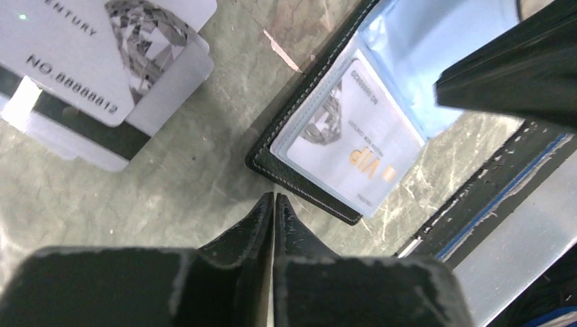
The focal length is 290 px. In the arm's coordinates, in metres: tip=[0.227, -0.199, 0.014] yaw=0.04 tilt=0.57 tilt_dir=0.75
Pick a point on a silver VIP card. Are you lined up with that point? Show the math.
Silver VIP card: at (351, 142)
Spot straight below the gripper: (268, 190)
Gap right in the image ≈ 0.042 m
Gap up in the image ≈ 0.025 m
Image right, in the arm's axes = (cos(yaw), sin(yaw)) = (cos(0.04), sin(0.04)) = (0.999, 0.040)
Image up, in the arm's axes = (-sin(yaw), cos(yaw)) = (-0.040, 0.999)
Move = gap right × image right + gap up × image up = 0.042 × (0.999, 0.040) + 0.025 × (-0.040, 0.999) = (0.041, 0.027) m
New position = tip + move = (0.227, -0.199) + (0.041, 0.027) = (0.268, -0.172) m
Length of the move = √(0.041² + 0.027²) = 0.049 m
Lined up (within 0.02 m)? 0.049 ≥ 0.02, so no
